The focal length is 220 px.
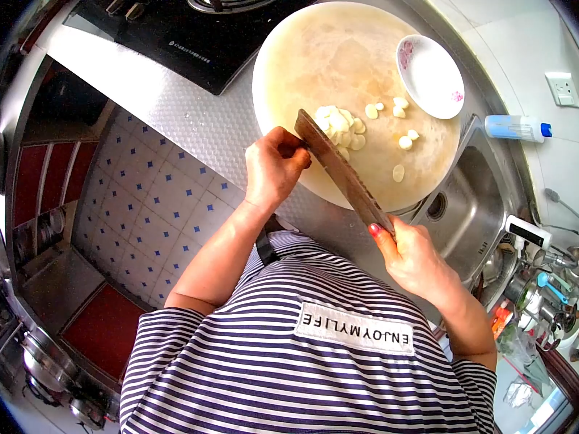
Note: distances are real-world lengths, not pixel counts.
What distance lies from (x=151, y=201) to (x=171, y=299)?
111.7cm

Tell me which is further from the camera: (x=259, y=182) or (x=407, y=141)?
(x=407, y=141)

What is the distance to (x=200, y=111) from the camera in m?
0.328

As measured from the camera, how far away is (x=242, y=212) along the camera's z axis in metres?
0.280

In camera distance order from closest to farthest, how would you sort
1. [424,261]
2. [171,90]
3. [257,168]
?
1. [424,261]
2. [257,168]
3. [171,90]

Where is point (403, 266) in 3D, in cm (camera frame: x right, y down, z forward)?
(13.1, 5.7, 22.8)

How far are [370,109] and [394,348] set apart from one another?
13.80 inches

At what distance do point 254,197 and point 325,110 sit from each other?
0.177 m

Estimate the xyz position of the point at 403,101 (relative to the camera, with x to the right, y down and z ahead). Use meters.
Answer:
(0.200, -0.209, 0.319)

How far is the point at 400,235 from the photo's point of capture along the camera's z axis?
237mm

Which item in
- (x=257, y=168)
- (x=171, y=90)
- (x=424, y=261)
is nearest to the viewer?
(x=424, y=261)

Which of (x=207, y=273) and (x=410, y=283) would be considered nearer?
(x=410, y=283)

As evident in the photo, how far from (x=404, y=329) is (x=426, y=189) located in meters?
0.290

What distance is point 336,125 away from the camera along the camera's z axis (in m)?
0.313

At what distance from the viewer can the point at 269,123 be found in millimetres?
319

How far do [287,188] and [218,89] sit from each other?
22.1 cm

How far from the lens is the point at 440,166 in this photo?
1.204 feet

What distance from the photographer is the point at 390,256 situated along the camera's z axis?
0.795 ft

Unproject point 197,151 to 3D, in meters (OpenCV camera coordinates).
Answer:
(-0.157, -0.112, 0.345)

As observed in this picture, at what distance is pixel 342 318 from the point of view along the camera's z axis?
0.206 m

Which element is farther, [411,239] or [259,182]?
[259,182]

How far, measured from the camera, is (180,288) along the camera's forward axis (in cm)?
27.0

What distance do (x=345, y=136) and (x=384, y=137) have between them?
8.4 cm
